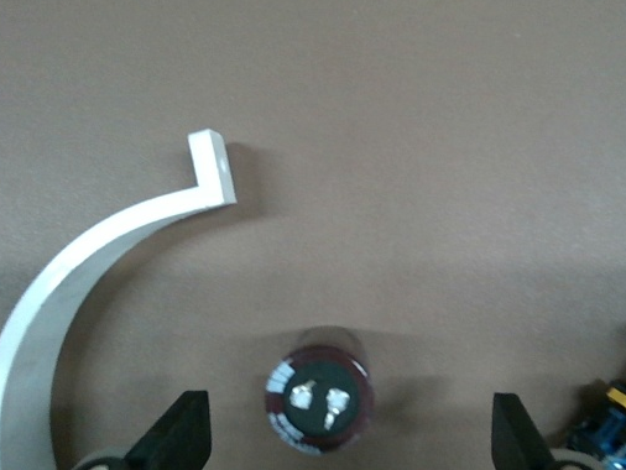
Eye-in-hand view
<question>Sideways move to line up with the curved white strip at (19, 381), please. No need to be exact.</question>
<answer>It's 10 cm left.</answer>
